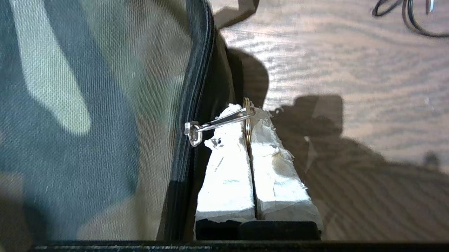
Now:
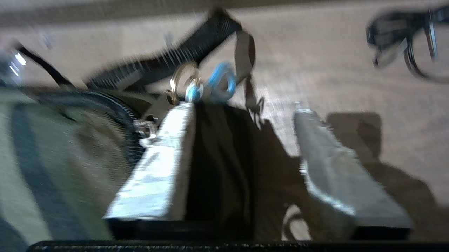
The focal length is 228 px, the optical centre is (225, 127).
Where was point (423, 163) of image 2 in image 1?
[400, 111]
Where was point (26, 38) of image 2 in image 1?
out of view
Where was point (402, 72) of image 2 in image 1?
[397, 23]
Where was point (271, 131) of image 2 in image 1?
[265, 73]
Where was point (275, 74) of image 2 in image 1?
[275, 13]
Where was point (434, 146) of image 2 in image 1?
[412, 96]
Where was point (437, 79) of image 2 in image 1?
[427, 32]
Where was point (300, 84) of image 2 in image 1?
[299, 27]
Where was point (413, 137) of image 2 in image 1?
[396, 86]
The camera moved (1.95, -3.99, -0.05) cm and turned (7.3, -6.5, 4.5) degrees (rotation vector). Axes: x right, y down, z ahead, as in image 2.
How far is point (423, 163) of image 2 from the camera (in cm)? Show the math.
In image 1: (400, 111)
Lens distortion: small
Corrected for the turn = (400, 111) rotated by (-7.3, 6.5, -4.5) degrees = (443, 124)
Shift in y = 124 − 163 = -39 px
Pixels from centre = 124 − 127 = -3 px
Depth = (focal length × move down − pixels from centre × move ahead) / shift = (228 × (-3.99) − (-3) × (-0.05)) / (-39) = (-909.72 − 0.15) / (-39) = -909.87 / (-39) = 23.3 cm
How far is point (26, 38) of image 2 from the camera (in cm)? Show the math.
In image 1: out of view, so can't triangulate
Estimated depth ≈ 41.1 cm
